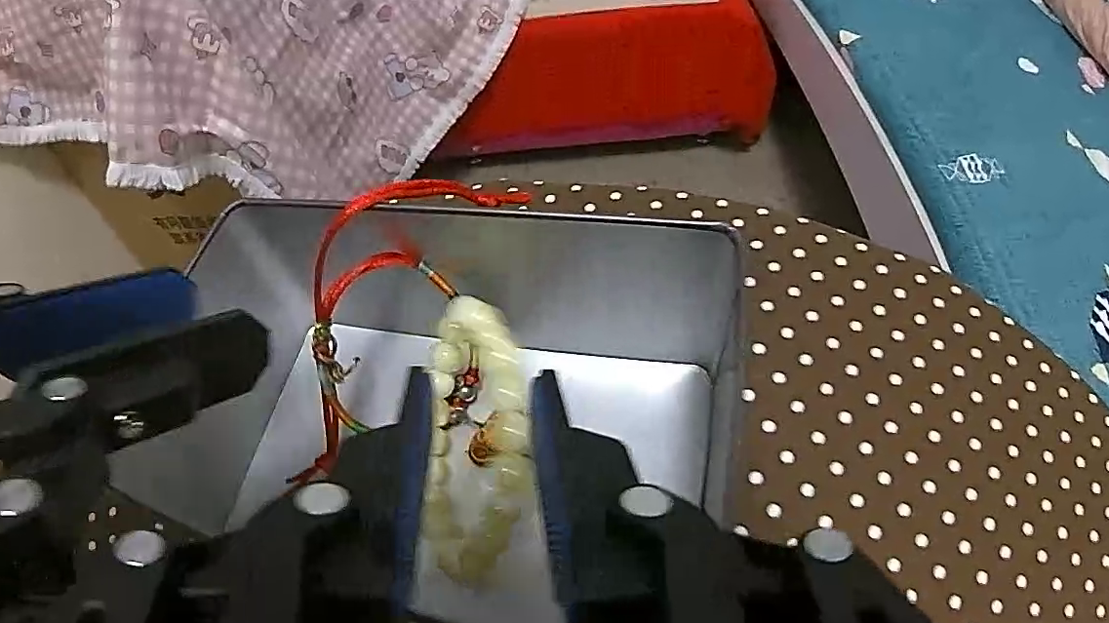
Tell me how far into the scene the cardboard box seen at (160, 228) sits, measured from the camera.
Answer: From the look of it, the cardboard box seen at (160, 228) is 94 centimeters from the camera.
